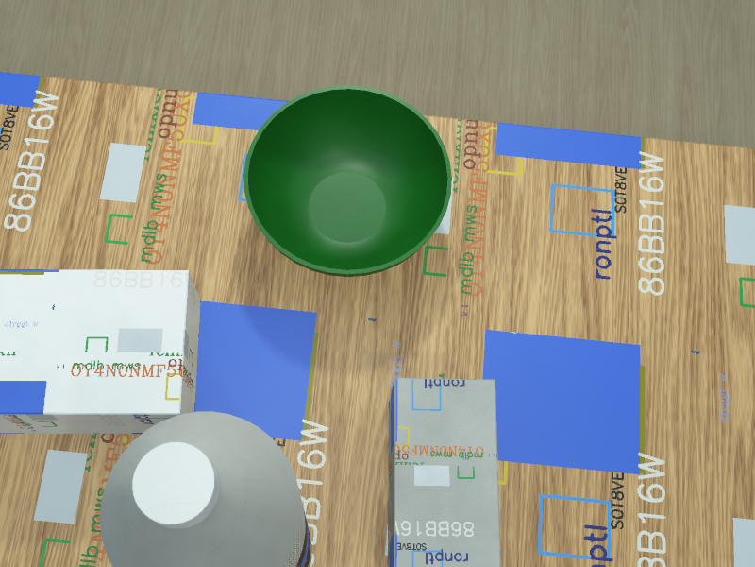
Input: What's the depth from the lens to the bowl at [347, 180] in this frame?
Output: 0.750 metres
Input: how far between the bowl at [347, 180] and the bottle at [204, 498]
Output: 0.416 metres
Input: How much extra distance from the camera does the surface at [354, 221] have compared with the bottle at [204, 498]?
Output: 0.373 metres
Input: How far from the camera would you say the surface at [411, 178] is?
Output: 0.740 metres
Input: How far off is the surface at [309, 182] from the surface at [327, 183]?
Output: 0.014 metres
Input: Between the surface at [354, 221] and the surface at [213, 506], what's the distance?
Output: 0.385 metres
